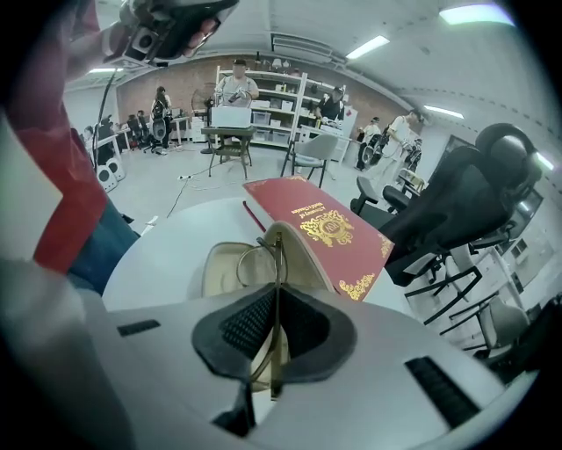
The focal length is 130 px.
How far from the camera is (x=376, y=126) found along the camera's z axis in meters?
2.539

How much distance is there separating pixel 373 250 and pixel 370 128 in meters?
4.088

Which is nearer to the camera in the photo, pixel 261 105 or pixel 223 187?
pixel 223 187

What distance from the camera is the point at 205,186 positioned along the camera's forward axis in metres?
1.550

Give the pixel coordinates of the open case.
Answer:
[220,272]

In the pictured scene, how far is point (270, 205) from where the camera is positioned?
227 millimetres

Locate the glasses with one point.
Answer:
(256, 257)

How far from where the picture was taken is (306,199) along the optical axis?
26.7 cm

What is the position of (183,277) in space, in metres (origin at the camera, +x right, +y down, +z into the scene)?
(-0.141, 0.084, 0.160)

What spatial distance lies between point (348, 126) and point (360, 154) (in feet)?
2.837

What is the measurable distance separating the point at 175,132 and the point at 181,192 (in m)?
3.535

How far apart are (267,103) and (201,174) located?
241.5 centimetres

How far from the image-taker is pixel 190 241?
204 millimetres

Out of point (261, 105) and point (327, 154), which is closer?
point (327, 154)

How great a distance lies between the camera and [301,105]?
8.656 feet

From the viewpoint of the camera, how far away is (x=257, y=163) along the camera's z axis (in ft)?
7.773

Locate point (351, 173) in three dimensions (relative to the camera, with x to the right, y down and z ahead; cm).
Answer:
(179.9, -117.5, 300.2)

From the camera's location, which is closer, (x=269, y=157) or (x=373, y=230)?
(x=373, y=230)

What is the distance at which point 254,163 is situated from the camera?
7.810 ft
